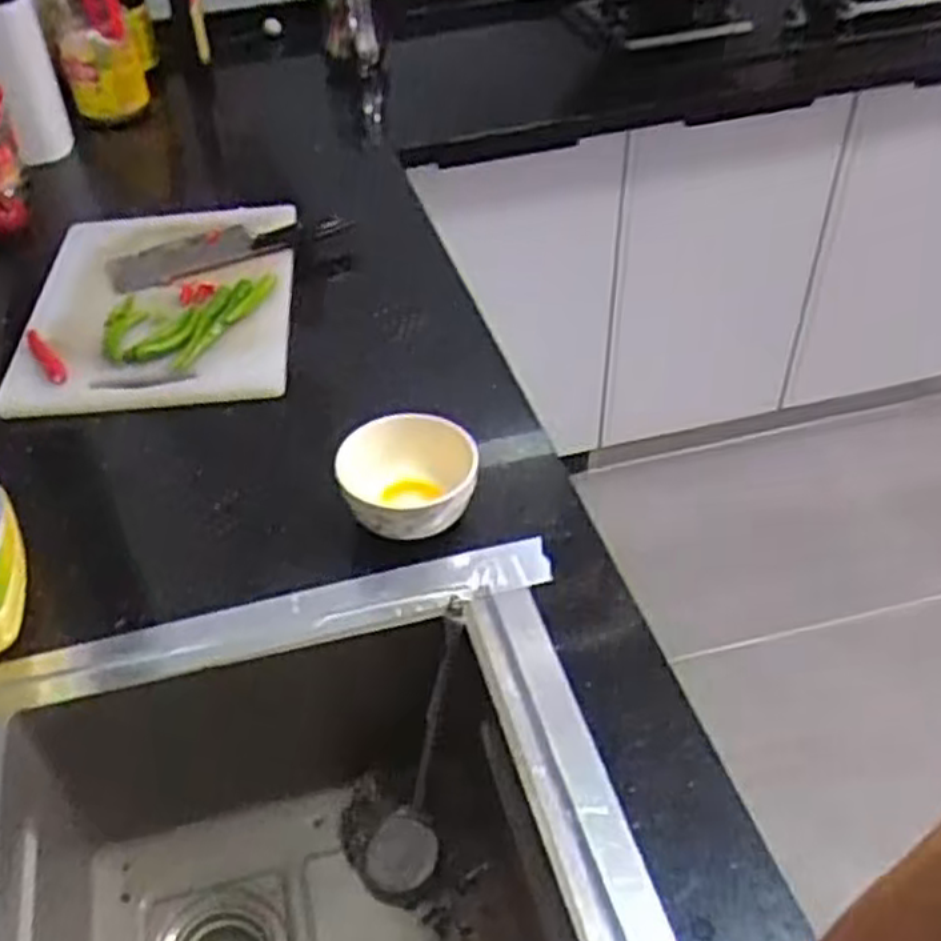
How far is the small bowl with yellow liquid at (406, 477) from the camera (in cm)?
83.8
